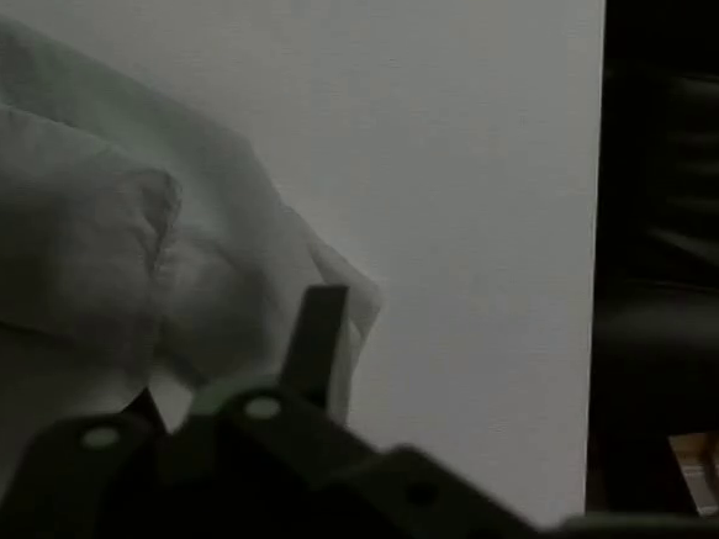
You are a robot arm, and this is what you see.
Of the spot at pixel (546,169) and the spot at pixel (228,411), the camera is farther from the spot at pixel (546,169).
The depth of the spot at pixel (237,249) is 45.4 cm.
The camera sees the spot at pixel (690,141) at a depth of 77.0 cm.
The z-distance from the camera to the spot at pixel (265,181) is 47.0 cm.
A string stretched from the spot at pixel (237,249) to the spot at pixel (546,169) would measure 17.1 cm.
